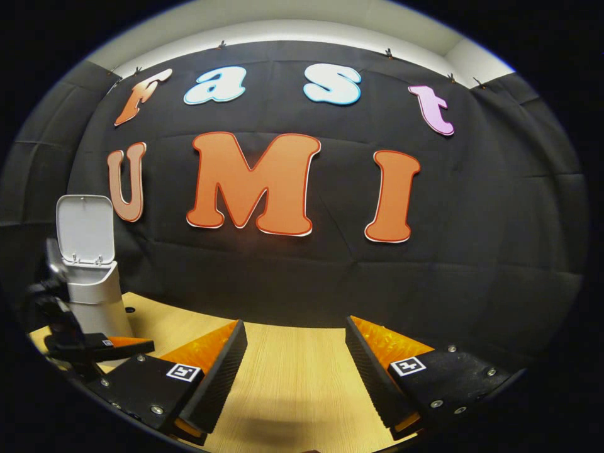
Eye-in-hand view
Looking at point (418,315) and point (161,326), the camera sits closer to point (161,326).
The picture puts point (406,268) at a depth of 56.2 cm.
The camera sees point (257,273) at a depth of 55.0 cm.
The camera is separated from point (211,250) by 53.2 cm.
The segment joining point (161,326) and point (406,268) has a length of 81.3 cm.
